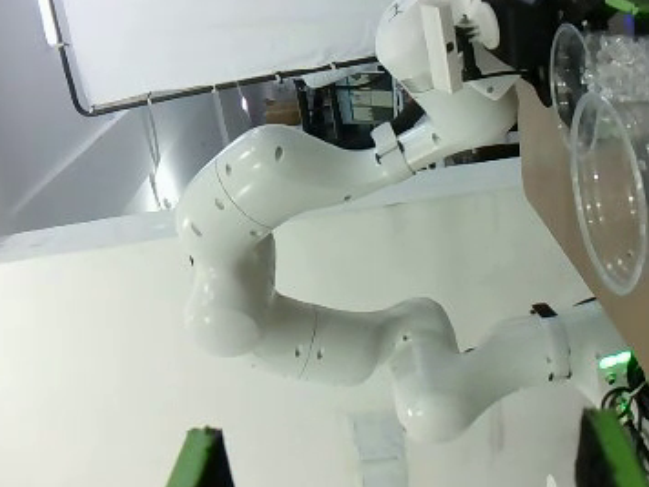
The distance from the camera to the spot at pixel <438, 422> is 841 mm.
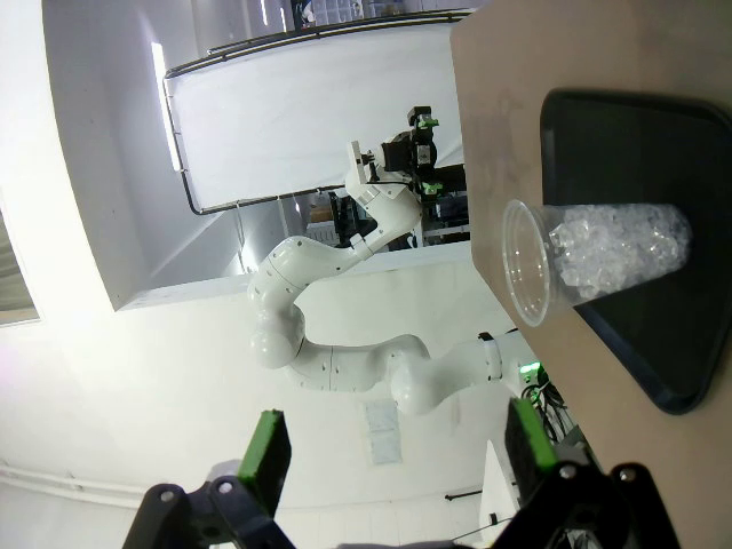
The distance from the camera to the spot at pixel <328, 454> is 2518 mm.
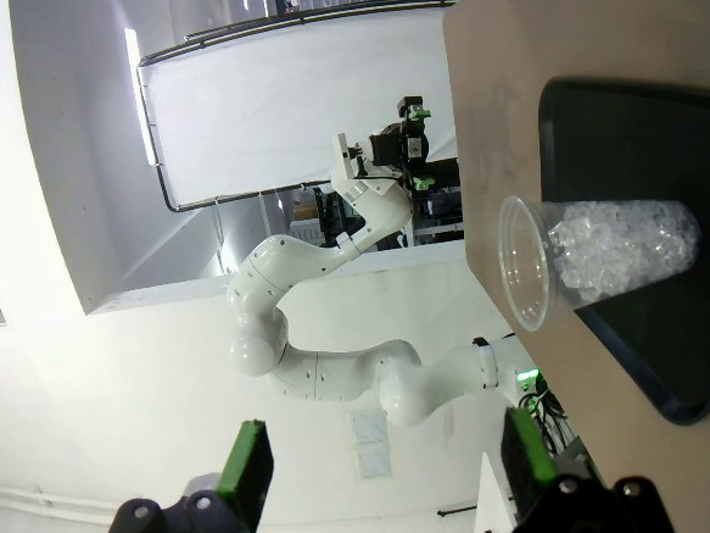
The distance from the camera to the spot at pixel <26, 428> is 2333 mm.
